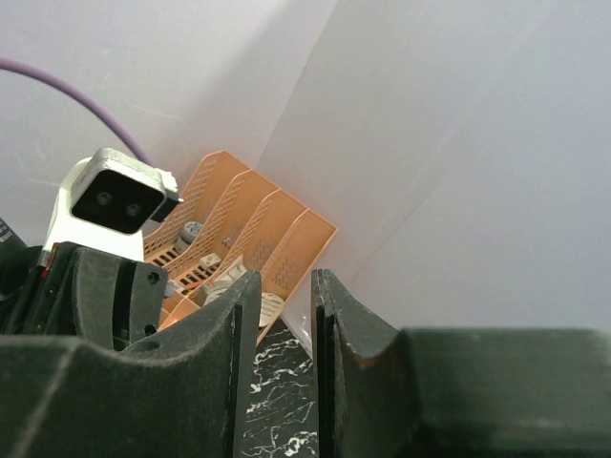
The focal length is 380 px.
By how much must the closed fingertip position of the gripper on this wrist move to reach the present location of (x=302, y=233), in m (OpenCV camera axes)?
(-0.001, -0.015, 0.715)

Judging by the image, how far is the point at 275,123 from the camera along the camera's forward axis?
950 millimetres

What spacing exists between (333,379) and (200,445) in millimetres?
26

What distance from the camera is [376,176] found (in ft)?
2.612

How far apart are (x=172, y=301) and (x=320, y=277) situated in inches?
25.73

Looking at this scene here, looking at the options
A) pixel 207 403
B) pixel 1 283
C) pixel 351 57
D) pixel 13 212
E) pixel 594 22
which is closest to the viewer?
pixel 207 403

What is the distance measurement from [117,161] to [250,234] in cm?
67.5

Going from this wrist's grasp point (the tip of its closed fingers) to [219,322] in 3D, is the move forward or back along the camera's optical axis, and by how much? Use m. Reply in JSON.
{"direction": "back", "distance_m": 0.062}

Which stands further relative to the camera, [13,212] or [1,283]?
[13,212]

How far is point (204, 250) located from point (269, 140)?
326 mm

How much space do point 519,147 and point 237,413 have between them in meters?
0.682

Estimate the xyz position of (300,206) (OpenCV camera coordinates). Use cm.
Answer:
(-1.3, -5.8, 84.0)

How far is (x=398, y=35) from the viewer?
74.0 centimetres

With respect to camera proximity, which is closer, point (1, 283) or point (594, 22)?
point (1, 283)

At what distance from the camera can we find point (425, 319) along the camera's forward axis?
0.749 m

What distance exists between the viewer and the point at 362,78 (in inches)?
31.46

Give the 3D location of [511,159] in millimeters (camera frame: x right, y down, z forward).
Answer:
(349, -124, 635)

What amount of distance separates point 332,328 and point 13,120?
723mm

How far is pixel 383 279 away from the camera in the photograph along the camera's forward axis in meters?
0.803

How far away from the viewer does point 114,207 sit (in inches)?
8.65

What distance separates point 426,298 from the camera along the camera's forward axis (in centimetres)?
74.6

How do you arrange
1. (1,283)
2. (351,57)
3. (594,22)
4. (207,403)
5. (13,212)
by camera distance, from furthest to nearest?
(351,57)
(13,212)
(594,22)
(1,283)
(207,403)

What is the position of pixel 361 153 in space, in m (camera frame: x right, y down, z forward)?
(0.120, -0.172, 0.815)

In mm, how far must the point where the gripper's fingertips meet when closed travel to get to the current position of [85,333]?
106

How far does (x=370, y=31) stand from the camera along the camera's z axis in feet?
2.550

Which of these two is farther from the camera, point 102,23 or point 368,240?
point 368,240

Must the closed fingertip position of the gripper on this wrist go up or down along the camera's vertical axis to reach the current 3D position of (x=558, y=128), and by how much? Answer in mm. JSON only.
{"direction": "up", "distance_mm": 182}
